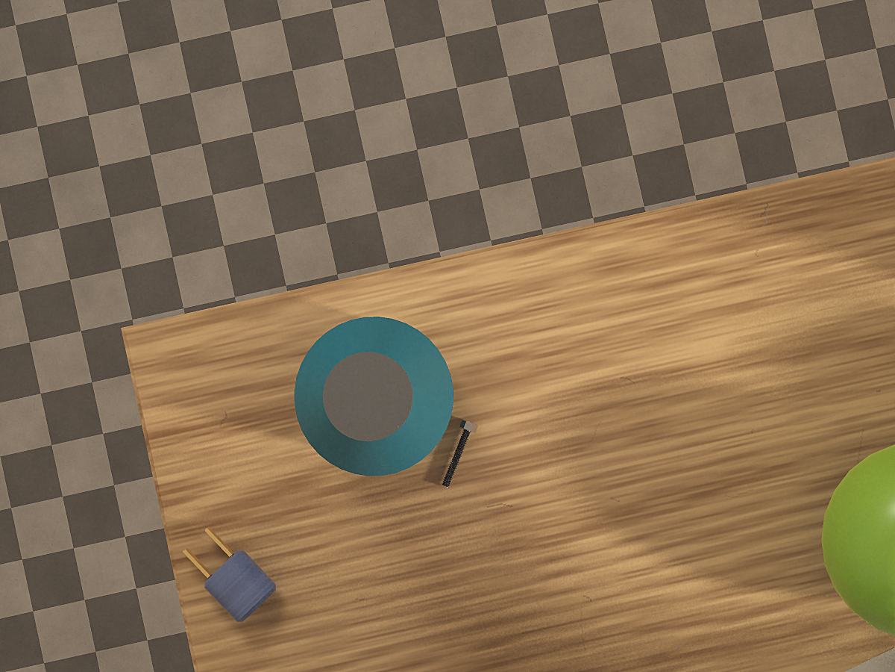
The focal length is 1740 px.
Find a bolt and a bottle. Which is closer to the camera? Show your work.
Bolt: at (460, 448), depth: about 73.7 cm
Bottle: at (374, 396), depth: about 58.5 cm
Compare the depths: 58.5 < 73.7
Answer: bottle
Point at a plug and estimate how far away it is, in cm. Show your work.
Position in the image: (236, 582)
Edge pixels: (207, 591), (246, 554)
Size in pixels = sqrt((246 - 207)^2 + (591 - 554)^2) = 54 px
Physical size: about 2.2 cm
Depth = focal length * physical size / size in pixels = 1740 * 2.2 / 54 = 70.9 cm
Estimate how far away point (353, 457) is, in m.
0.620
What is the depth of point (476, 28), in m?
1.631
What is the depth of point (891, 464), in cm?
68.7
